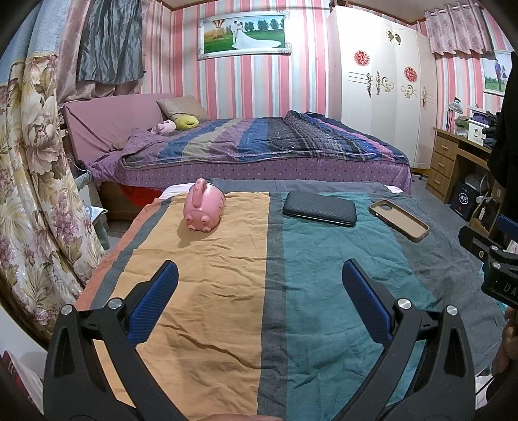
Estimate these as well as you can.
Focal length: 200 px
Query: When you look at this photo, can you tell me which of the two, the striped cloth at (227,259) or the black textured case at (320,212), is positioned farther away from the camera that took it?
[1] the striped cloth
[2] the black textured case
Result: [2] the black textured case
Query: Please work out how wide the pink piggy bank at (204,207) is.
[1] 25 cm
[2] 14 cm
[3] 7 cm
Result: [3] 7 cm
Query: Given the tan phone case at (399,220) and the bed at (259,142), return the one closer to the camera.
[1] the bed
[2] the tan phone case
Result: [2] the tan phone case
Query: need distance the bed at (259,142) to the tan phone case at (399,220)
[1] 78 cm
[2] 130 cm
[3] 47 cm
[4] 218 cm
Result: [1] 78 cm
